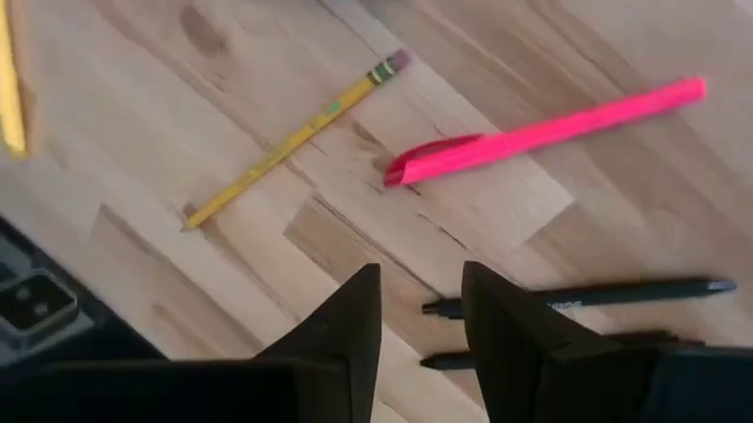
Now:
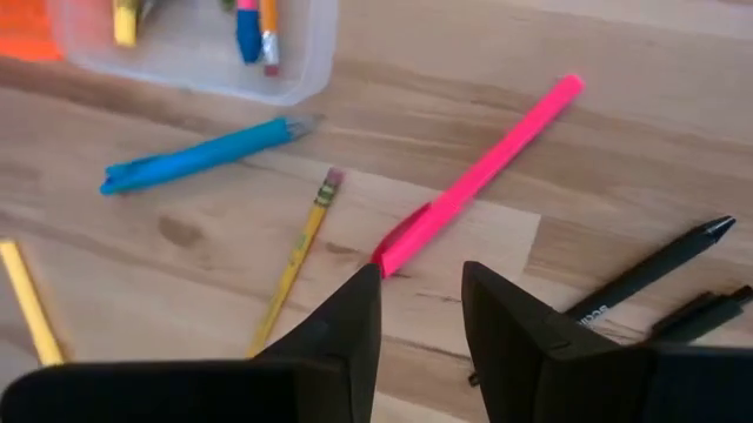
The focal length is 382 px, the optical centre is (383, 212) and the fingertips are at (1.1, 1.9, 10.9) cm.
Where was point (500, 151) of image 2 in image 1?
[579, 121]
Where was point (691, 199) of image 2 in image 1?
[716, 251]
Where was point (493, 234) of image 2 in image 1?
[519, 193]
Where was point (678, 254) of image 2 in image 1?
[671, 291]
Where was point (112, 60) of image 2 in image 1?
out of view
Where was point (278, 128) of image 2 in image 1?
out of view
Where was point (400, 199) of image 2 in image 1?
[454, 116]
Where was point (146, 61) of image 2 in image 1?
out of view
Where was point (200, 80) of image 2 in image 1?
out of view
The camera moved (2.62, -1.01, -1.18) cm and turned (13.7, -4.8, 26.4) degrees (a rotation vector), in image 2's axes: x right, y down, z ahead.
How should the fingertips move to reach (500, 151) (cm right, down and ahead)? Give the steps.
Match in image 1: (579, 121)
Lens distortion: small
With the camera's turn undone = (579, 121) rotated by (-13.7, 4.8, -26.4) degrees = (567, 126)
Parallax in x = 567 - 500 = 67 px
Pixels from centre = 567 - 383 = 184 px
Depth = (focal length · move right - pixels from centre · move ahead) / parallax = (382 · 2.62 - 184 · (-1.18)) / 67 = (1000.84 - (-217.12)) / 67 = 1217.96 / 67 = 18.2 cm
Right of the camera = (x - centre x) · depth / focal length = (500 - 383) · 18.2 / 382 = 5.6 cm
Down from the camera = (y - centre y) · depth / focal length = (151 - 212) · 18.2 / 382 = -2.9 cm
Offset = (right, down, depth) - fingertips = (5.6, -2.9, 18.2) - (1.1, 1.9, 10.9) = (4.5, -4.8, 7.3) cm
Is that point where the fingertips would close? no
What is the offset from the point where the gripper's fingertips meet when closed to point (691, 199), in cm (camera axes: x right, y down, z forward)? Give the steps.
Match in image 1: (716, 251)
Lens distortion: small
With the camera's turn undone = (716, 251) rotated by (-13.7, 4.8, -26.4) degrees = (780, 173)
Parallax in x = 780 - 691 = 89 px
Pixels from centre = 780 - 383 = 397 px
Depth = (focal length · move right - pixels from centre · move ahead) / parallax = (382 · 2.62 - 397 · (-1.18)) / 89 = (1000.84 - (-468.46)) / 89 = 1469.3 / 89 = 16.5 cm
Right of the camera ≈ 13.5 cm
Down from the camera ≈ -0.6 cm
Offset = (right, down, depth) - fingertips = (13.5, -0.6, 16.5) - (1.1, 1.9, 10.9) = (12.4, -2.5, 5.6) cm
Is that point where the fingertips would close? no
